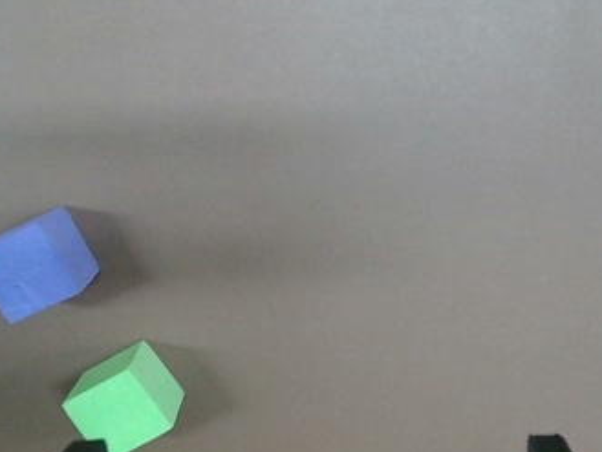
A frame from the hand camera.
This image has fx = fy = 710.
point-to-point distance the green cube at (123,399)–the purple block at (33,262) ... 0.123 m
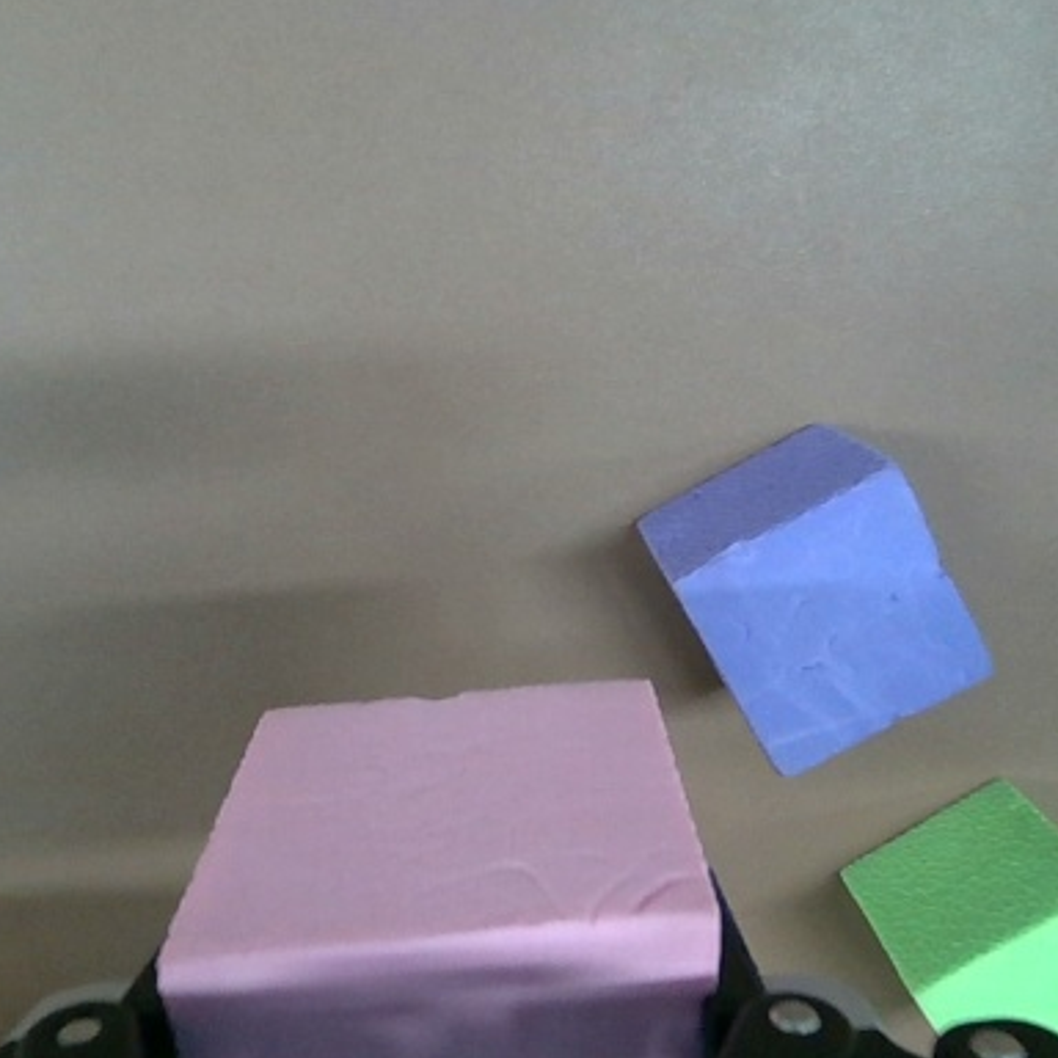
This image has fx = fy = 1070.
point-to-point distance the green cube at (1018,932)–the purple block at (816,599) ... 0.111 m
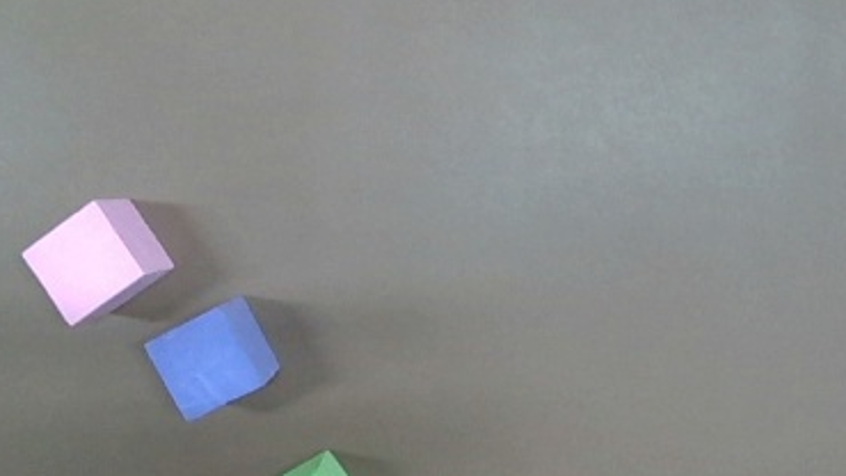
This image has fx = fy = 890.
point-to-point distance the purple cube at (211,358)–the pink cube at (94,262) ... 0.098 m
